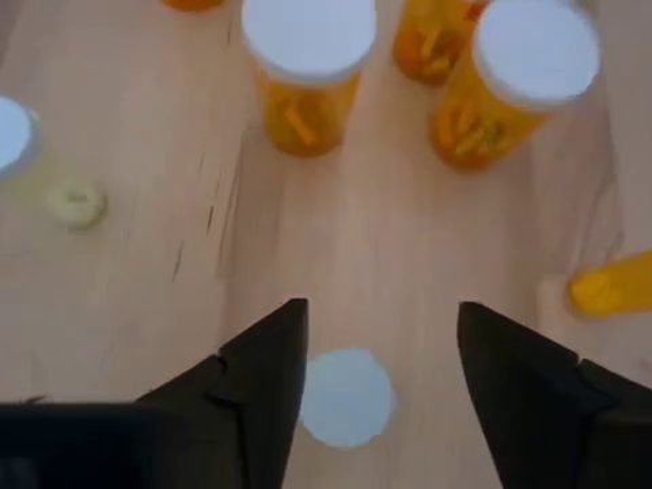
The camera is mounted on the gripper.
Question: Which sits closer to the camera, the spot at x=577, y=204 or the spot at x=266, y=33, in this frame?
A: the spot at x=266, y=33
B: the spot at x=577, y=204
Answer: A

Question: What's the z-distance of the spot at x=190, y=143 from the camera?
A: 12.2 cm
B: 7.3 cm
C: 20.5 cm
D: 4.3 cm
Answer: C

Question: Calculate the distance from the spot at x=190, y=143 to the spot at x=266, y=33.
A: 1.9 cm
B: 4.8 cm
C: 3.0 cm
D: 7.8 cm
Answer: D

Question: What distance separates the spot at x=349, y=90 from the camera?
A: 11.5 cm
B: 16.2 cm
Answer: B

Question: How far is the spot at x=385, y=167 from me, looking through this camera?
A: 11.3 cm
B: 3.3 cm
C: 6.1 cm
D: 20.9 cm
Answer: D

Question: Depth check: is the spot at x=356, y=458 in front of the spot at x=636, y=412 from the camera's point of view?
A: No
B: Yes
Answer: A

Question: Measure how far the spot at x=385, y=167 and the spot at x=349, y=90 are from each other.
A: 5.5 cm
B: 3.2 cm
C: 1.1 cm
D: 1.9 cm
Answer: A

